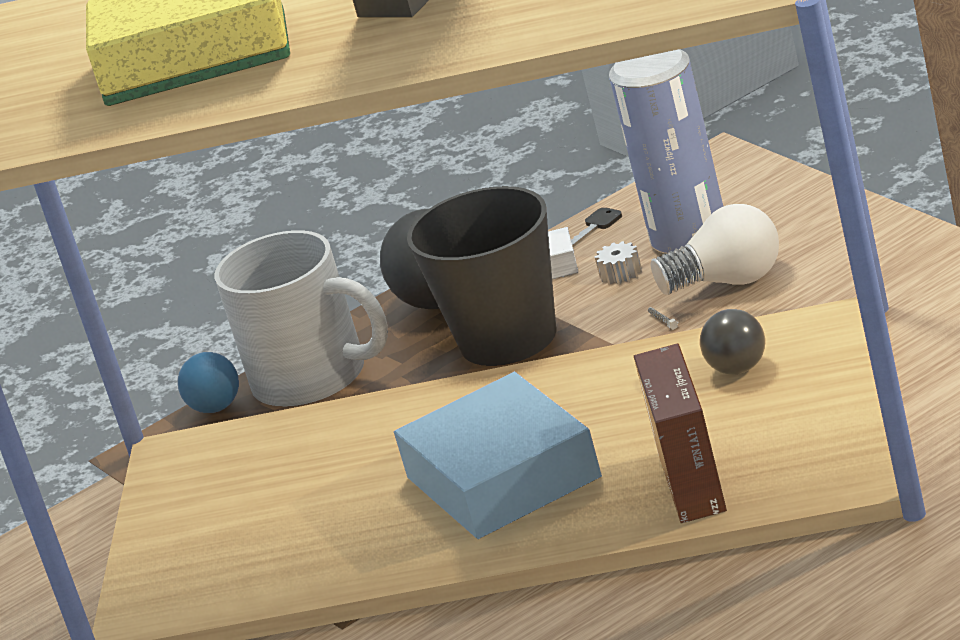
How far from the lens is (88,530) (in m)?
1.970

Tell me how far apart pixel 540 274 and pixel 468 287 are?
0.161ft

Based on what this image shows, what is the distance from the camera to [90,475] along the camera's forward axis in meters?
3.828

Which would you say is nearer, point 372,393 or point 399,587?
point 399,587

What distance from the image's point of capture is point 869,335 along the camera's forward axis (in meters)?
1.706

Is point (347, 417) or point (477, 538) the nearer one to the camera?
point (477, 538)

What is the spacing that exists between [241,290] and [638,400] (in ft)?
0.886

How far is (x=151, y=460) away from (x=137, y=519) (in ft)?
0.218

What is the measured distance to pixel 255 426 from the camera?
2.005 metres

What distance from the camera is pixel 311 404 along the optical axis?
6.602 ft

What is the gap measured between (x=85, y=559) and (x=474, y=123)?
251.0 centimetres

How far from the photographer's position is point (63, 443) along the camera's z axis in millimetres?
3911

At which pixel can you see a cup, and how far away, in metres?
[490, 271], 1.974 metres

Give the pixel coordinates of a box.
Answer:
(497, 454)

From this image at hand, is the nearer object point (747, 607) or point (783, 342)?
point (747, 607)

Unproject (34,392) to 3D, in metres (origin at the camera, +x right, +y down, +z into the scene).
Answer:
(-0.569, 0.093, 4.042)

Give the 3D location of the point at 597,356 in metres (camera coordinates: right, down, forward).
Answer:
(0.073, 0.023, 1.978)

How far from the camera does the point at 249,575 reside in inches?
73.17

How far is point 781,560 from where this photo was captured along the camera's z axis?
5.789 ft
